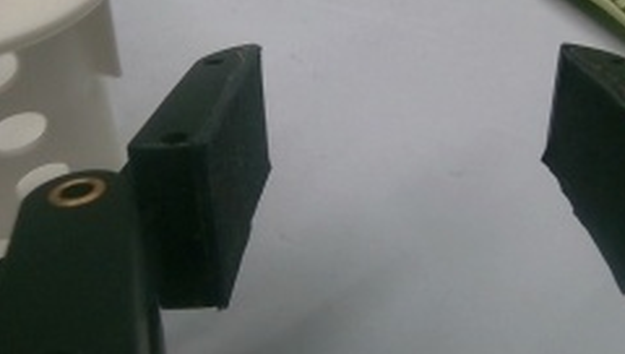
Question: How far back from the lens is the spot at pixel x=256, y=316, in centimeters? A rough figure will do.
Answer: 13 cm

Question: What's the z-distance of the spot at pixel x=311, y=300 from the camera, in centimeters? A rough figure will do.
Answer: 13 cm

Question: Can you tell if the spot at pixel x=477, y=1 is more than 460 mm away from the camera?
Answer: Nope

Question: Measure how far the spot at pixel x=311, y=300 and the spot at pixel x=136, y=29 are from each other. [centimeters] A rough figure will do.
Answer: 10 cm

